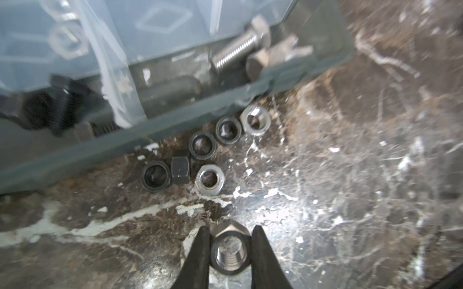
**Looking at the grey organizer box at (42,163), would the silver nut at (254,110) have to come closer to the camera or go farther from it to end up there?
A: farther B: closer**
B

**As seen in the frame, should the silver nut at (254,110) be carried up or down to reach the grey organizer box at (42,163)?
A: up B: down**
B

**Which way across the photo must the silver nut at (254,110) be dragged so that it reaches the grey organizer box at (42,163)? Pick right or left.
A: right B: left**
B

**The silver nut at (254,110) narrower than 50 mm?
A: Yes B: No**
A

